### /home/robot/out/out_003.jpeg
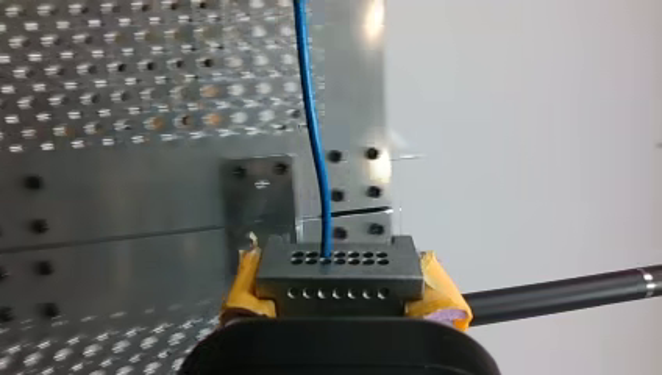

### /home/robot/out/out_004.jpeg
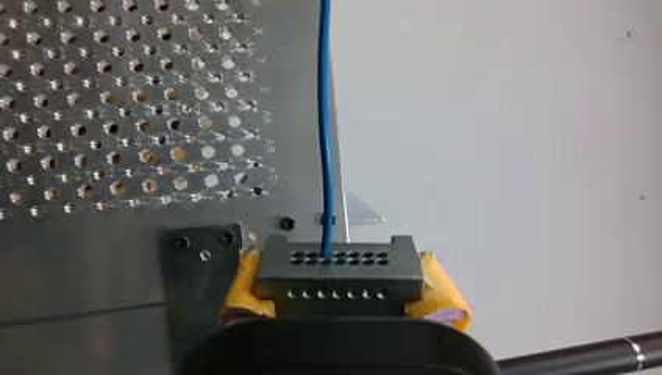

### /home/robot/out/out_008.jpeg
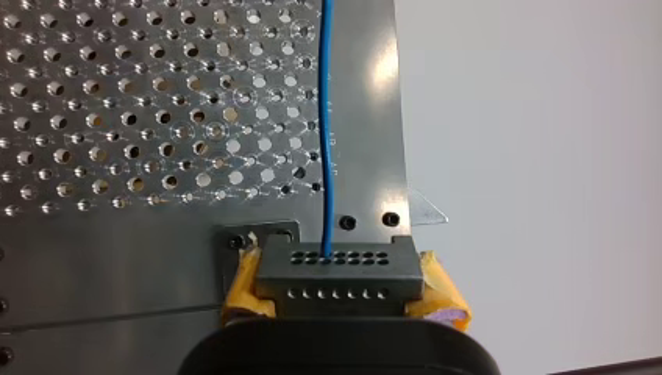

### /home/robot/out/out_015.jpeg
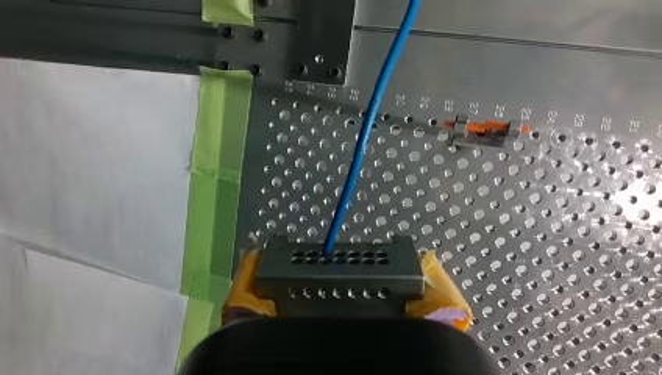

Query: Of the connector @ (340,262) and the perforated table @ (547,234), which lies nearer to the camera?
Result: The connector
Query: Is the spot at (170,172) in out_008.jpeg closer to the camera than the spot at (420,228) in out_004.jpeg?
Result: Yes
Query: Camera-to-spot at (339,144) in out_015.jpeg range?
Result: Roughly 412 mm
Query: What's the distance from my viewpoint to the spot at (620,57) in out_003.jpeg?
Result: Roughly 427 mm
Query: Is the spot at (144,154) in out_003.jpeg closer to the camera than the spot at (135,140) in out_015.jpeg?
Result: Yes
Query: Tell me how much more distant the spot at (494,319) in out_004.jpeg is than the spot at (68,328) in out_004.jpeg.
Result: Roughly 94 mm
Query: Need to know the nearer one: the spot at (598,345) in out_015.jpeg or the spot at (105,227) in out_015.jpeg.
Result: The spot at (598,345) in out_015.jpeg
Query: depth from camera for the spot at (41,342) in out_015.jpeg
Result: Roughly 515 mm
